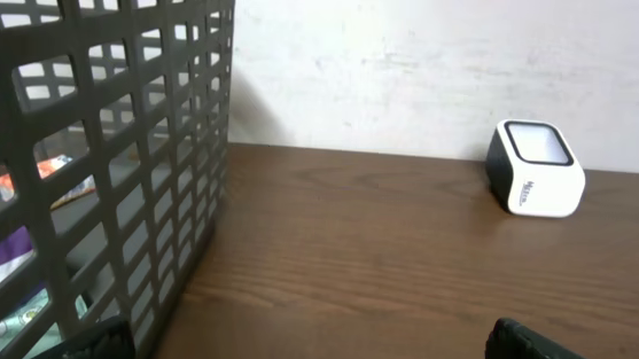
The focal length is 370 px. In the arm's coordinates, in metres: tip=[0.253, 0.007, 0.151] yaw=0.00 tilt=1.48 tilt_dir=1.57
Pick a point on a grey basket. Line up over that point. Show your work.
Grey basket: pixel (77, 103)
Going straight down, the gripper lands: below the image
Gap right in the image ≈ -0.086 m
Gap up in the image ≈ 0.069 m
Image right, in the arm's axes = (cos(yaw), sin(yaw)) = (cos(0.00), sin(0.00)) = (1.000, 0.000)
Image up, in the arm's axes = (-sin(yaw), cos(yaw)) = (0.000, 1.000)
Move = gap right · image right + gap up · image up = -0.086 · (1.000, 0.000) + 0.069 · (0.000, 1.000) = (-0.086, 0.069) m
Goal = tip + move = (0.253, 0.007) + (-0.086, 0.069) = (0.167, 0.076) m
Distance to move = √((-0.086)² + 0.069²) = 0.110 m
Lined up to begin with (within 0.02 m)? 0.110 ≥ 0.02, so no
